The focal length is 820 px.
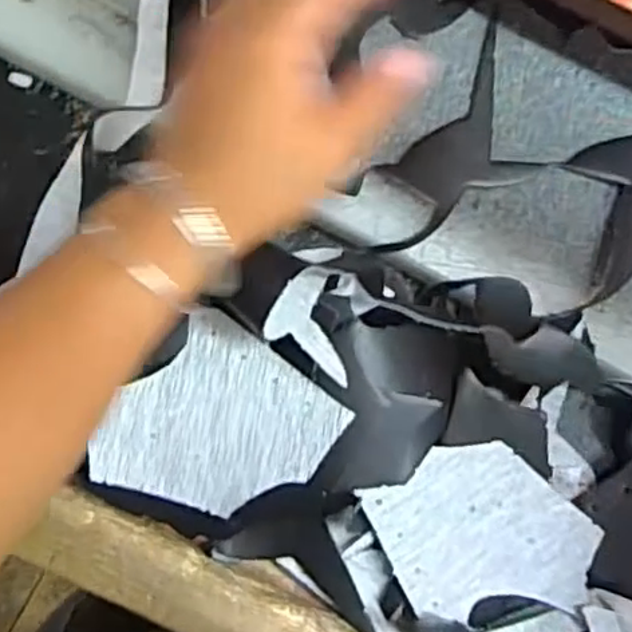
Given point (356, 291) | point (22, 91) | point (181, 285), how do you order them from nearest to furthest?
point (181, 285) → point (356, 291) → point (22, 91)

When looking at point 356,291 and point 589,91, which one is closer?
point 356,291

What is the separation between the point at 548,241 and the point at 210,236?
228 mm

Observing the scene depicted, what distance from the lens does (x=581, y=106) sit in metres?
0.487

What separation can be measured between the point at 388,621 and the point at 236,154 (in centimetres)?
27.1

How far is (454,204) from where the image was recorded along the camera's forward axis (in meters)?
0.471

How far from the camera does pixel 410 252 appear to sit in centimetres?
47.0

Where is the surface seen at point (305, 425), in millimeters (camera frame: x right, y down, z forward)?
(-6, 57, 426)

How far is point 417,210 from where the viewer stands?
0.468 metres

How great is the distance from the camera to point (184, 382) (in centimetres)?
43.3

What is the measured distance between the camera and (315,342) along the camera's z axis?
41.8 centimetres

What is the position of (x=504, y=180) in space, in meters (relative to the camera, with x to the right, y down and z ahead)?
(0.104, -0.075, 0.478)

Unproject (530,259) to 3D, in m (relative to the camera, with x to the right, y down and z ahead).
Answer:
(0.118, -0.031, 0.475)

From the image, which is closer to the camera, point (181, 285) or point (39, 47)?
point (181, 285)

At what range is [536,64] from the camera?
487 mm

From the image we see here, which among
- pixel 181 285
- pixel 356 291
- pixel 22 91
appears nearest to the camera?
pixel 181 285

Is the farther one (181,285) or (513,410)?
(513,410)

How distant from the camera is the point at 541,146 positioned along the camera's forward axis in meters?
0.481

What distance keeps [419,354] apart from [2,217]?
25.2 cm

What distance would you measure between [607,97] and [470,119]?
78 mm

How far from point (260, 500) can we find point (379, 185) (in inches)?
7.25

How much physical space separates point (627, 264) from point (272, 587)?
0.263 m

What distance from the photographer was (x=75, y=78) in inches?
17.98
